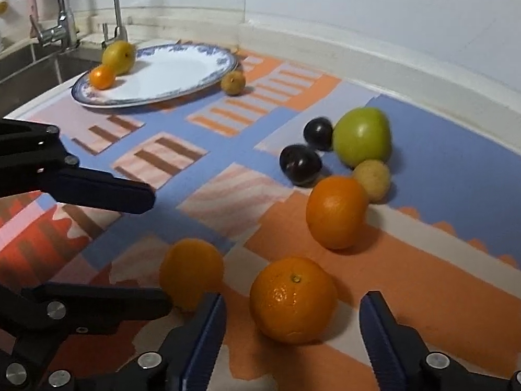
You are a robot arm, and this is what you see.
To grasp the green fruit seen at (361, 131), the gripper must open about 4 cm.
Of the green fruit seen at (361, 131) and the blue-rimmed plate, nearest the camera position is the green fruit.
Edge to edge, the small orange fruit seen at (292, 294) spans 4 cm.
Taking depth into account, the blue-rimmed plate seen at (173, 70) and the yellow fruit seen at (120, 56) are 8 cm apart.
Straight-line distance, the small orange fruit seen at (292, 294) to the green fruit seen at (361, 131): 14 cm.
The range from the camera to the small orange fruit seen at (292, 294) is 13 cm.
